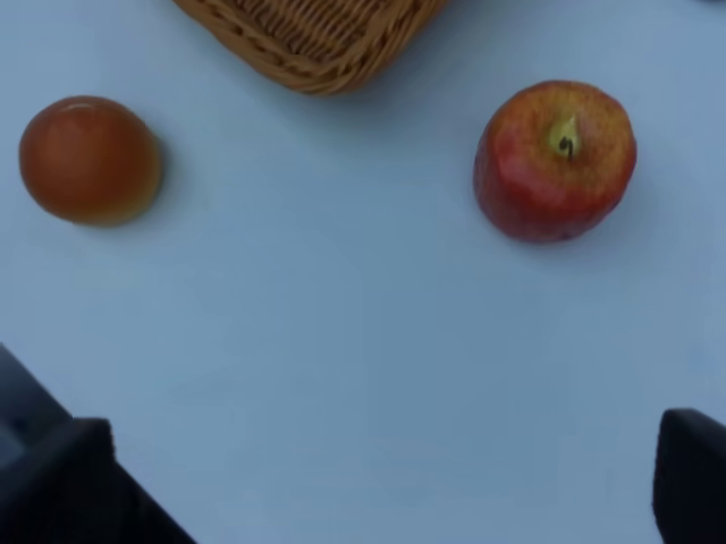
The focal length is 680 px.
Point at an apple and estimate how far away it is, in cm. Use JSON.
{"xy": [556, 159], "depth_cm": 31.0}
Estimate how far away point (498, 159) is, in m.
0.314
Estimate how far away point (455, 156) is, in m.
0.383
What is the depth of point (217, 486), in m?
0.344
